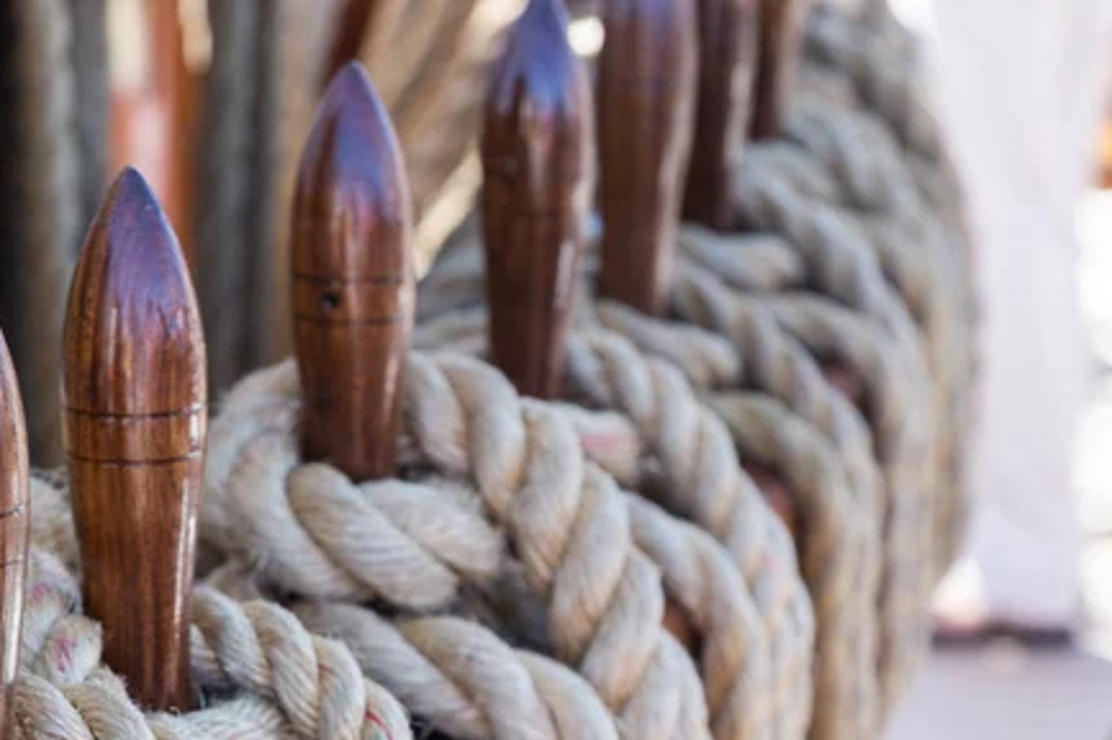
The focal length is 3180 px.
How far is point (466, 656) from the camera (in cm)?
98.7
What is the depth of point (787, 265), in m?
1.30
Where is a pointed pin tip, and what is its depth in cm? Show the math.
Position in the image: (132, 309)
Edge pixels: (129, 165), (134, 412)
Size in pixels = √((134 − 129)² + (412 − 165)²) = 247 px
Actual size ≈ 6.8 cm
Depth = focal length × actual size ÷ size in pixels = 3180 × 6.8 ÷ 247 = 87.5 cm
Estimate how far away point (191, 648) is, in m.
0.94
